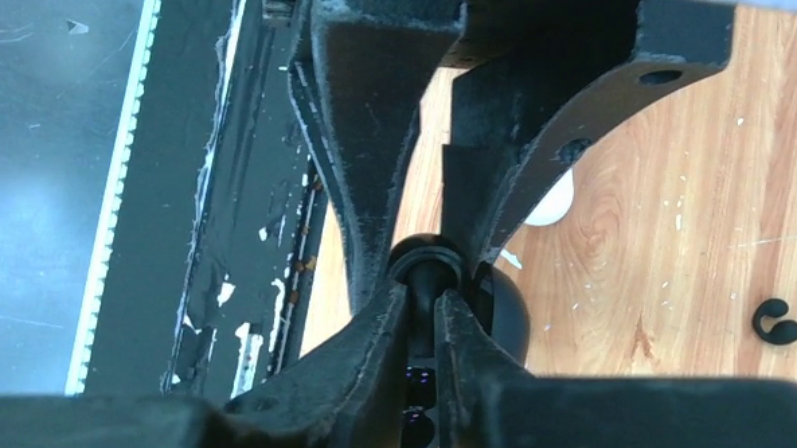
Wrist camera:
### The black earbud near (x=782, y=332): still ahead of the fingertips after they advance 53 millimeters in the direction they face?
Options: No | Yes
Yes

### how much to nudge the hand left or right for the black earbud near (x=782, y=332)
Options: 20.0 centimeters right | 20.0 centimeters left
20.0 centimeters right

